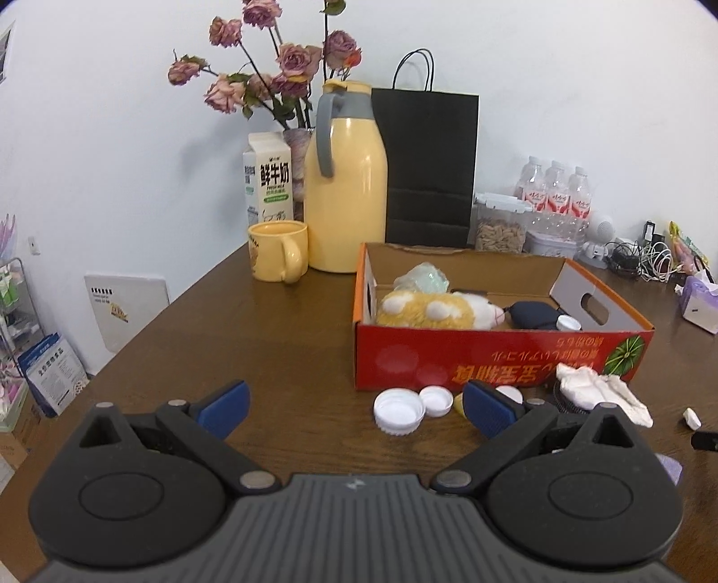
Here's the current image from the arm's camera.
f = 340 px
The range from the camera to the red box located at (494, 359) is 270 mm.
The Euclidean distance from the surface at (547, 457) to the red box located at (494, 359) measures 223 mm.
The z-distance from the camera to the surface at (360, 397) is 288 mm.
Looking through the camera, the surface at (135, 60) is about 609 mm away.
Along the depth axis, the surface at (584, 213) lies beyond the surface at (415, 385) by 339 mm.
Seen from the camera, the surface at (383, 460) lies at a depth of 224 mm.
Comparing the surface at (120, 134) with the surface at (547, 457), the object at greater depth is the surface at (120, 134).
